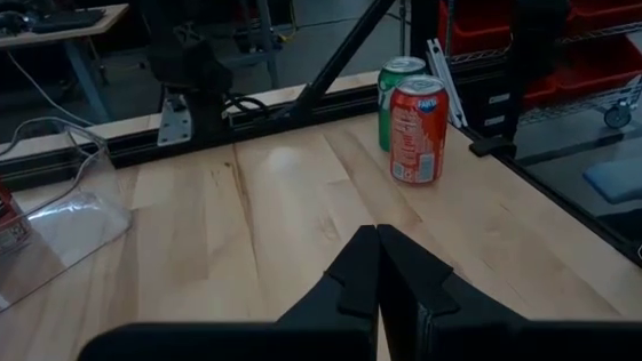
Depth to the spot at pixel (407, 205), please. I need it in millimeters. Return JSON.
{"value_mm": 431}
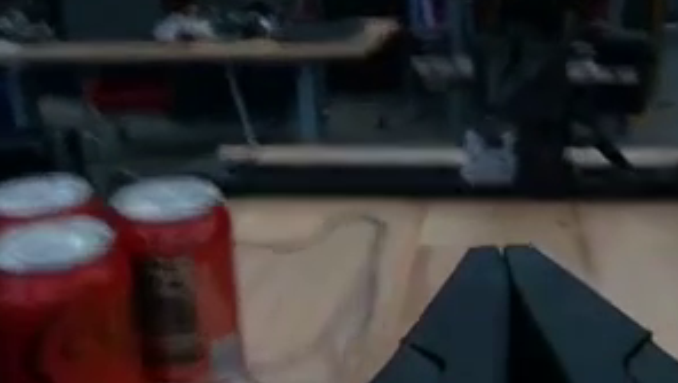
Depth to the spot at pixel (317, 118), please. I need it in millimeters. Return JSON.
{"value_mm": 2987}
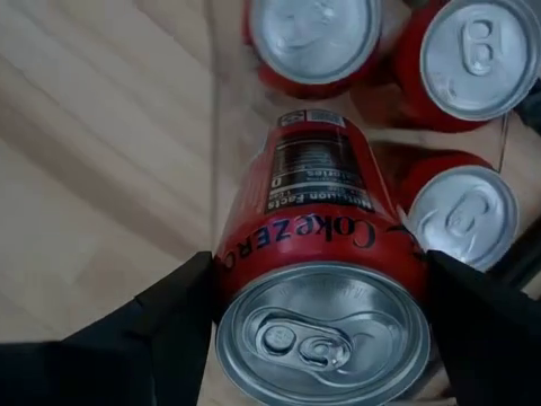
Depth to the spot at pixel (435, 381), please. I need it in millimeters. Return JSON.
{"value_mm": 306}
